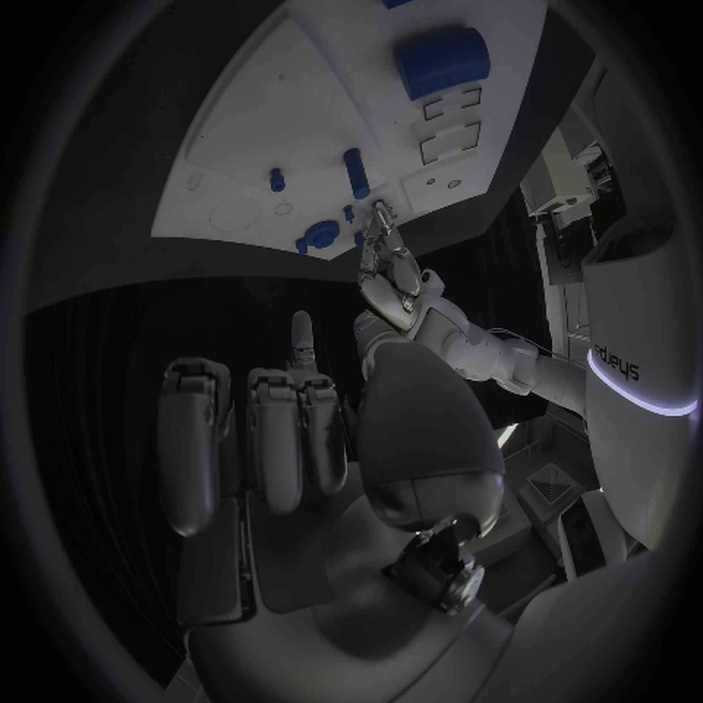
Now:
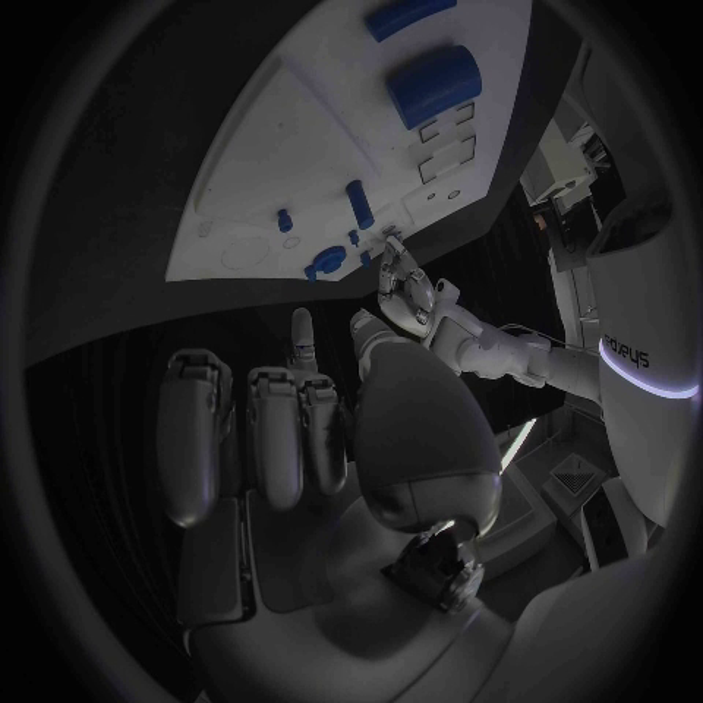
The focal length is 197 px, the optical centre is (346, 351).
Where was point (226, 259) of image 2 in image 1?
[214, 219]
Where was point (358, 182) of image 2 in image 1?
[356, 151]
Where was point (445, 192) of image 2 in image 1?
[446, 180]
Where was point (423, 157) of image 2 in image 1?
[426, 135]
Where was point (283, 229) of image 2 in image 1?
[275, 190]
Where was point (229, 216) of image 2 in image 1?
[220, 168]
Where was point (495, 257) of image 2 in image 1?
[489, 260]
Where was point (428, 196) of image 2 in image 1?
[427, 181]
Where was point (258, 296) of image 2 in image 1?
[246, 265]
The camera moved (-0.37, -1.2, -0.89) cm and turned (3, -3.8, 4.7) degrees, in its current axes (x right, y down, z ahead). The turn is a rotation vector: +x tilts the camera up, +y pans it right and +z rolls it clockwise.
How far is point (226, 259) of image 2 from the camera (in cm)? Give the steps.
Same point in image 1: (214, 219)
Lens distortion: too large to triangulate
Estimated depth ≈ 20.9 cm
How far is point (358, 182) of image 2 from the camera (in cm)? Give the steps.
Same point in image 1: (356, 151)
Lens distortion: too large to triangulate
Estimated depth ≈ 16.5 cm
